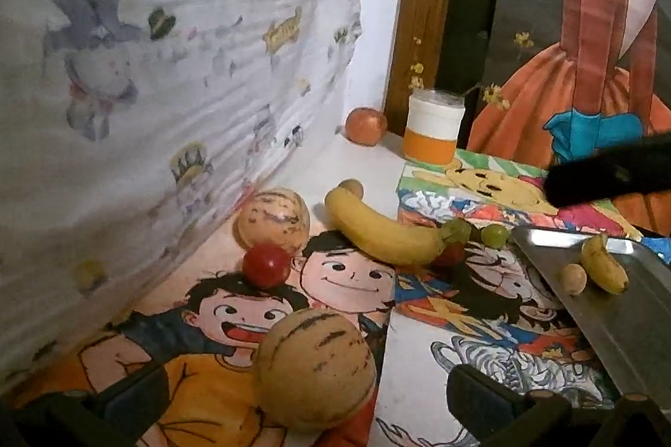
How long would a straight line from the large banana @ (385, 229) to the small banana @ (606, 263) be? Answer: 8.5 in.
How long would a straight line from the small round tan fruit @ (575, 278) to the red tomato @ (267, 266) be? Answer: 10.2 in.
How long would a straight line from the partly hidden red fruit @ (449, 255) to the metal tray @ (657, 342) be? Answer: 8.0 in.
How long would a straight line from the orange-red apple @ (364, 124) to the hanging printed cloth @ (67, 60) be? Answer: 21.7 in.
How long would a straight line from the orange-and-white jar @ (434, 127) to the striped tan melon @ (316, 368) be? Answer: 19.7 in.
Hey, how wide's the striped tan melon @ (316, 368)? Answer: 2.1 in.
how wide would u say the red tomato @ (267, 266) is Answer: 1.2 in.
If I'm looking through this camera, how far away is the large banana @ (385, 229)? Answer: 12.9 in.
